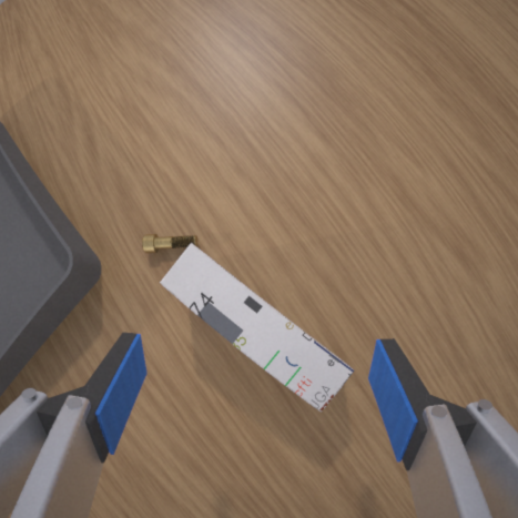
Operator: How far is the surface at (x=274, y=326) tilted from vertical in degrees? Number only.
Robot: 90
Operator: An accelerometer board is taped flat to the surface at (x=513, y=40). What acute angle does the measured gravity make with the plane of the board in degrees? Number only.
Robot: 90
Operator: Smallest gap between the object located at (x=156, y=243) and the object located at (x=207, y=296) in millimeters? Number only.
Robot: 11
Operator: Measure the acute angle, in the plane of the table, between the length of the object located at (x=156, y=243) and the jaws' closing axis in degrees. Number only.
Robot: 3
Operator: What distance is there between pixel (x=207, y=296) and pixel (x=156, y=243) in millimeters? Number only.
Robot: 71
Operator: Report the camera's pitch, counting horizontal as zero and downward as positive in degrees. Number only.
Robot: 80
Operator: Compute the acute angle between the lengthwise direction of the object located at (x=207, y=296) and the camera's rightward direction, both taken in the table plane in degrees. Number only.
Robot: 38
